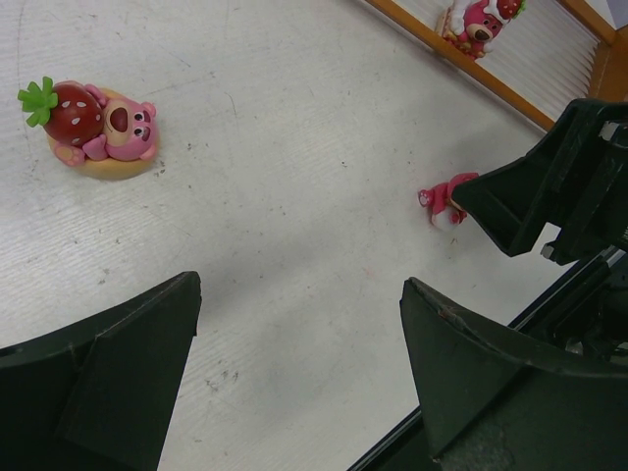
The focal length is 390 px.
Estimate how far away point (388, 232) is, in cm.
33.3
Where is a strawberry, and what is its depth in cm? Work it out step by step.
Location: (98, 123)
Edges: (48, 133), (76, 82)
Size in the image = √((76 − 48)² + (133 − 82)²) = 58 px
Real size ≈ 3.1 cm
Depth = focal length × real size / size in the image = 390 × 3.1 / 58 = 20.8 cm
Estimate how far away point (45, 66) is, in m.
0.236
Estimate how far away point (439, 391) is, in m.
0.104
